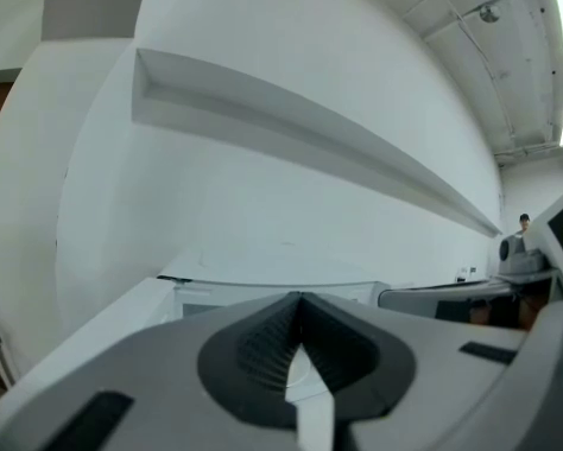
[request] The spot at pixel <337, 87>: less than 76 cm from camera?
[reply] yes
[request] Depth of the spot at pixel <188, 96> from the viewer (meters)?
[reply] 0.473
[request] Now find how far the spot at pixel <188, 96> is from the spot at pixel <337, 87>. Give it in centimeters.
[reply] 50.5
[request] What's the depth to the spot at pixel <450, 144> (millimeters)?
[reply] 846
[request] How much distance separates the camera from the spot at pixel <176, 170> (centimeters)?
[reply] 48.4
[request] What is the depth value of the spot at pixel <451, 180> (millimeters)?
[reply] 825
